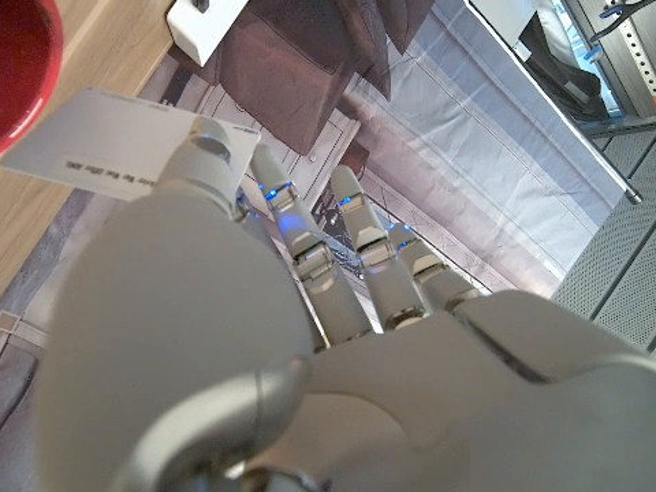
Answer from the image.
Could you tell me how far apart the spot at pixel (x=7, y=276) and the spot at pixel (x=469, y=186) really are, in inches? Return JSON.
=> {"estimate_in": 28.6}
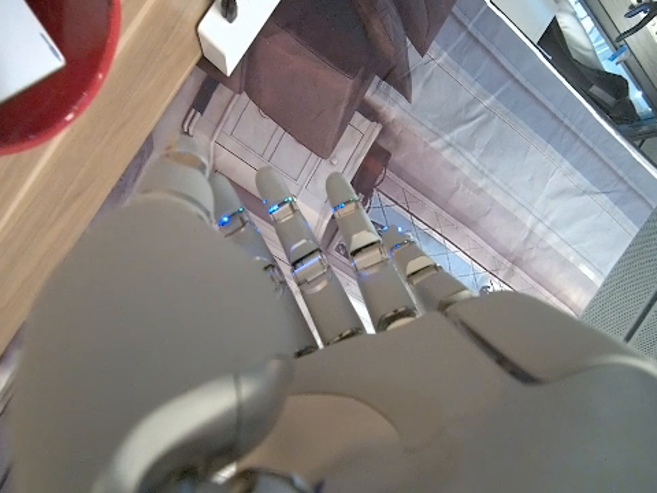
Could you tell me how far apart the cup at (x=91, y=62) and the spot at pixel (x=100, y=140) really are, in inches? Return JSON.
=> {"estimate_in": 8.8}
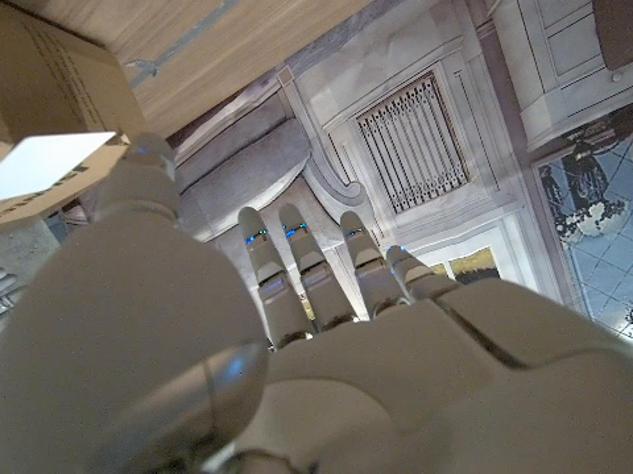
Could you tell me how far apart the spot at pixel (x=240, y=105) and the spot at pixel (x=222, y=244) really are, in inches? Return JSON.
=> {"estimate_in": 11.4}
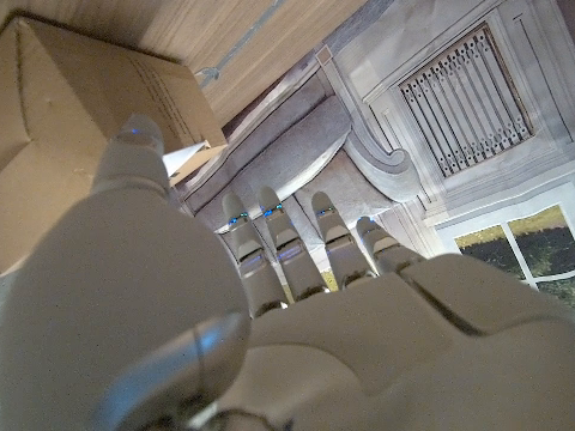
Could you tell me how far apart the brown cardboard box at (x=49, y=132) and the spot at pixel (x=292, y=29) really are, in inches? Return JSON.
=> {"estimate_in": 13.1}
